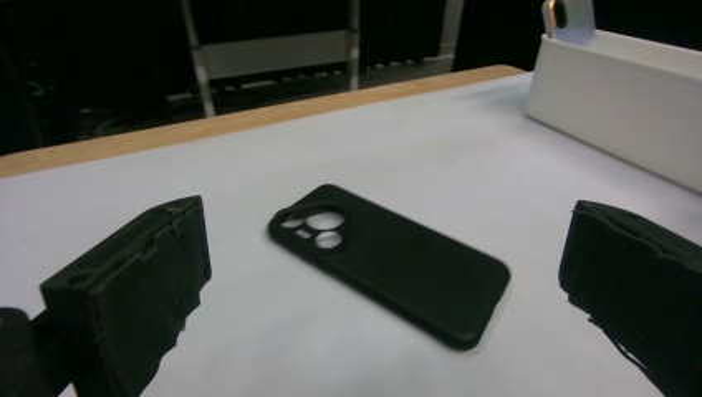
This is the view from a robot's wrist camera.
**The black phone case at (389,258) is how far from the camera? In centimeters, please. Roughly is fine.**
Close to 24 cm.

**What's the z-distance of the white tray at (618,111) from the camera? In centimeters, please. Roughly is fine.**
That's 36 cm.

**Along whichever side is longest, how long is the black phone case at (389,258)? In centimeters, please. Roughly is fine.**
I'd put the black phone case at (389,258) at 16 cm.

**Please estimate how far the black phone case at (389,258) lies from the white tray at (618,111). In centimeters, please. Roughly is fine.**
About 30 cm apart.

